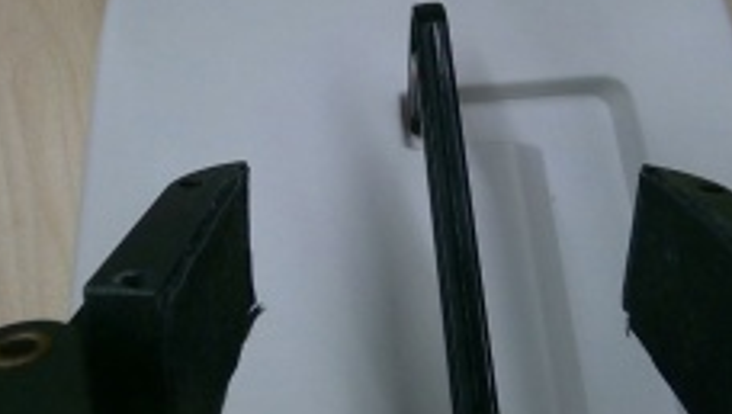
distance camera pixel (x=601, y=69)
Report lengths in centimeters. Just the number.
=> 18.1
distance camera pixel (x=711, y=274)
Report lengths in centimeters. Just the number.
=> 8.1
distance camera pixel (x=428, y=370)
Report lengths in centimeters. Just the number.
=> 15.9
distance camera pixel (x=49, y=152)
Report lengths in centimeters. Just the number.
=> 21.1
distance camera pixel (x=255, y=264)
Report lengths in centimeters. Just the number.
=> 16.8
distance camera pixel (x=370, y=287)
Report lengths in centimeters. Just the number.
=> 16.5
